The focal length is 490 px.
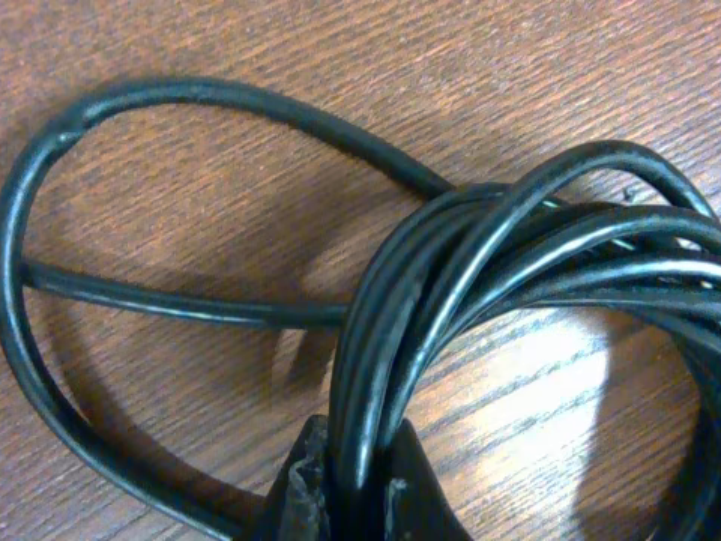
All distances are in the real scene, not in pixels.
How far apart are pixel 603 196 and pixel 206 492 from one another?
4.72 inches

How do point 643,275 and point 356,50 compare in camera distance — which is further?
point 356,50

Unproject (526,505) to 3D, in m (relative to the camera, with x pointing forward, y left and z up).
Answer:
(0.118, -0.041, -0.058)

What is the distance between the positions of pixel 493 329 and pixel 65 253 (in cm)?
10.1

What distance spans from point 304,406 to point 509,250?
5.9cm

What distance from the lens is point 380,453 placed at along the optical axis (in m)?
0.08

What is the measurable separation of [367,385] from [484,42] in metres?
0.09

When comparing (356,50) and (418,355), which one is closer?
(418,355)

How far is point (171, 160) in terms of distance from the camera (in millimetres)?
113

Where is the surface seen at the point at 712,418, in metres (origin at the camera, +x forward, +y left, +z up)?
(0.116, -0.086, -0.036)

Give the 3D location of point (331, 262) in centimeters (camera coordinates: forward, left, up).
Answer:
(11.6, 0.7, 0.2)

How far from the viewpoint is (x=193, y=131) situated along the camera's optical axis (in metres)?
0.11

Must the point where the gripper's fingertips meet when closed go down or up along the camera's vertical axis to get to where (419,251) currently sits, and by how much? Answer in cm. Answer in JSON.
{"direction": "up", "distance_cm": 3.7}

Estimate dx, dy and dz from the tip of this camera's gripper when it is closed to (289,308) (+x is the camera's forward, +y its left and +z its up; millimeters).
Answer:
(15, 17, 25)

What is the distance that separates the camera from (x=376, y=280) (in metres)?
0.09

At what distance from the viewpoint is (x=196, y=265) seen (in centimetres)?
11.3

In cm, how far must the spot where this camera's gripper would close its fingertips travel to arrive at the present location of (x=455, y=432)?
3.2

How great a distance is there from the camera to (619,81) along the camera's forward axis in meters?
0.12

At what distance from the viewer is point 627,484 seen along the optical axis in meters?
0.12

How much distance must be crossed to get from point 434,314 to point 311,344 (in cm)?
4.0

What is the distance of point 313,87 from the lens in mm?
117

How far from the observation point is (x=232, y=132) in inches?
4.51

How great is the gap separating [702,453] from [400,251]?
0.327 feet

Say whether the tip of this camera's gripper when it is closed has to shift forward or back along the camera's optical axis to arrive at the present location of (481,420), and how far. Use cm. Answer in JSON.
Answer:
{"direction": "forward", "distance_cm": 2.3}
